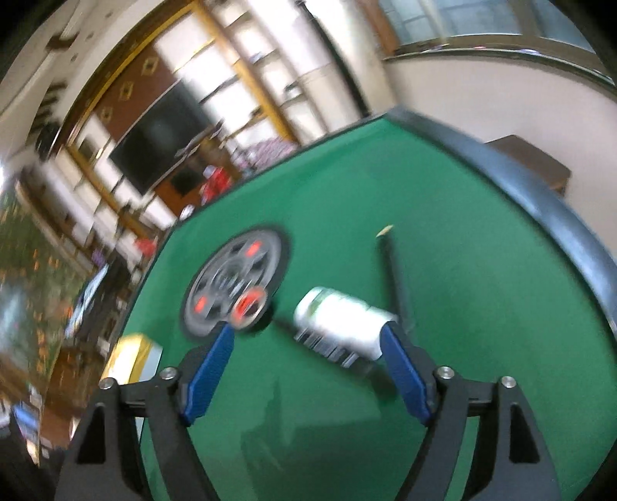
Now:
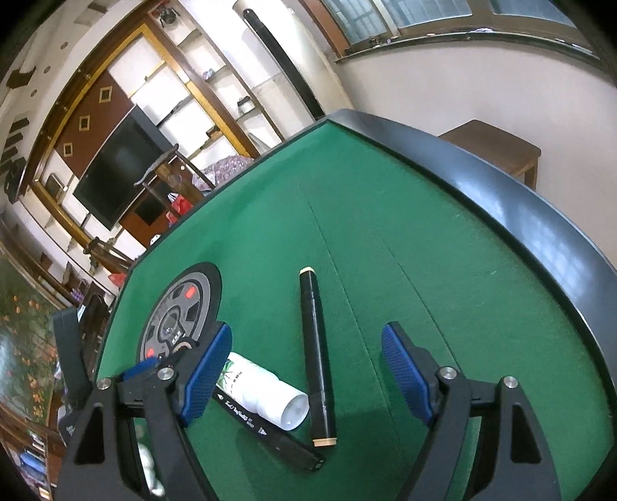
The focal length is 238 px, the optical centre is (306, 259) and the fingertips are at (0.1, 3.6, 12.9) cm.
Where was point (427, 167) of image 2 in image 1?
[479, 167]
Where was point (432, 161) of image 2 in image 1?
[484, 163]
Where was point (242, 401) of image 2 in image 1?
[328, 336]
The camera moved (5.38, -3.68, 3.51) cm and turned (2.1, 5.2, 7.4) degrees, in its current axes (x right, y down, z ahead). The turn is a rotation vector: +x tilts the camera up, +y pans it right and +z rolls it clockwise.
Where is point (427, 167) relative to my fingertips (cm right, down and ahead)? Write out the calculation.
In image 1: (479, 167)
Lens distortion: too large to triangulate
Depth by eye ≈ 21.5 cm
Right of the camera ≈ 12.8 cm
Down from the camera ≈ -9.8 cm
Offset = (right, down, depth) - fingertips = (12.8, -9.8, 21.5) - (0.1, 3.6, 12.9) = (12.7, -13.4, 8.6) cm
Between the fingers? no
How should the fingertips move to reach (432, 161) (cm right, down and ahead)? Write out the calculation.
In image 1: (484, 163)
Lens distortion: too large to triangulate
Depth by eye ≈ 21.7 cm
Right of the camera ≈ 13.8 cm
Down from the camera ≈ -10.7 cm
Offset = (right, down, depth) - fingertips = (13.8, -10.7, 21.7) - (0.1, 3.6, 12.9) = (13.7, -14.3, 8.8) cm
Between the fingers? no
